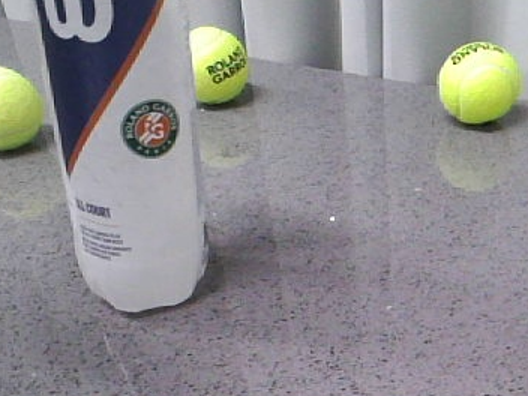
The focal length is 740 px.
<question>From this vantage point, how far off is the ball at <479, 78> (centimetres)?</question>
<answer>59.8 centimetres</answer>
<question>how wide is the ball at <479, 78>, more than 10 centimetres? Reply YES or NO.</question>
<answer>NO</answer>
